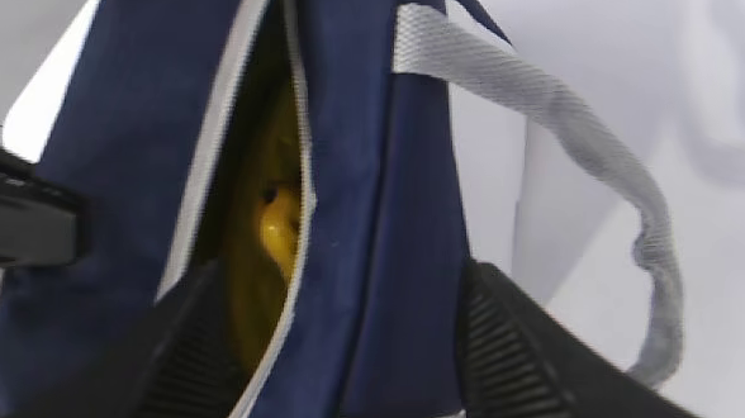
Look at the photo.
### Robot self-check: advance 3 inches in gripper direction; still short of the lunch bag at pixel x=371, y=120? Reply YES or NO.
NO.

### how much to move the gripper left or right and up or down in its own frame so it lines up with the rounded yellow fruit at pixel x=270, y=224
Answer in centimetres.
left 2.4, down 4.8

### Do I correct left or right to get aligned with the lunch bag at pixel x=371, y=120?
right

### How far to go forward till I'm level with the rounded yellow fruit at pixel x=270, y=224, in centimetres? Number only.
11.8

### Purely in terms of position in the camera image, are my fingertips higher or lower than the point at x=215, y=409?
Higher.

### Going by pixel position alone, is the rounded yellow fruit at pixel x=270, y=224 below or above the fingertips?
Above.

